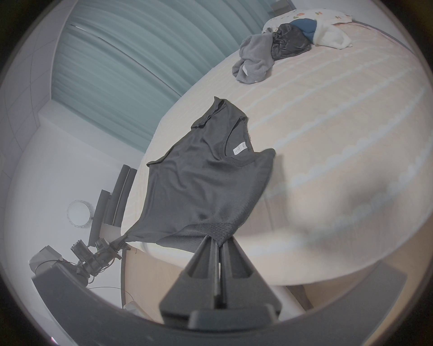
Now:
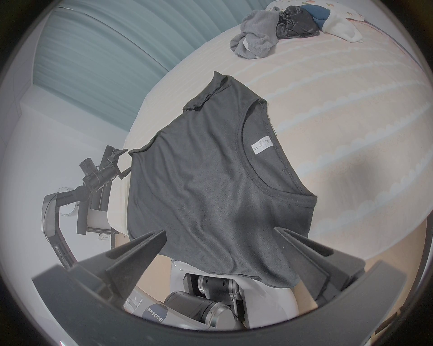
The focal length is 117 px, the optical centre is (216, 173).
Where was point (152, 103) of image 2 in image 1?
[166, 127]
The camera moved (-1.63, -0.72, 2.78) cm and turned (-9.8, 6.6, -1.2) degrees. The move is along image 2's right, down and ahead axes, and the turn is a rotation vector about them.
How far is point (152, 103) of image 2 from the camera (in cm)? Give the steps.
Same point in image 1: (166, 127)
Lens distortion: too large to triangulate
Depth by eye: about 70.4 cm
